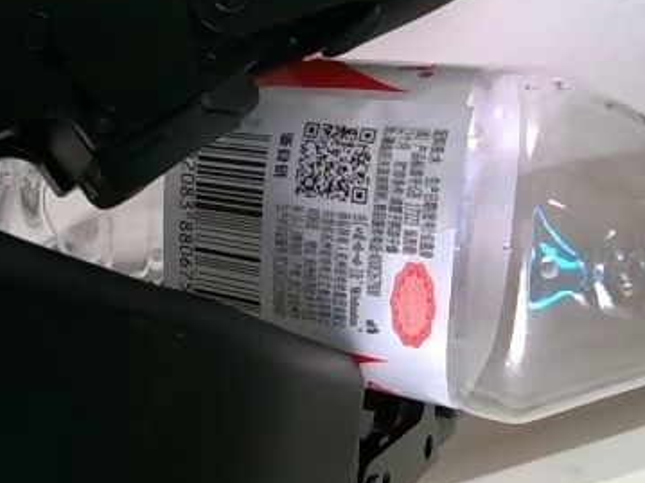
> In this picture, how far from the camera is the spot at (590, 435), in inches?
27.5
> Depth-wise, which is further back, the spot at (574, 451) or the spot at (83, 4)?
spot at (574, 451)
> Are the camera and the spot at (496, 18) separated by more than 20 in?
nope
> What's the z-distance of the spot at (97, 76) from the camera, in inches?
2.9
> how far is the spot at (496, 18) from the spot at (590, 435) in real life
Give it in inches.
20.2
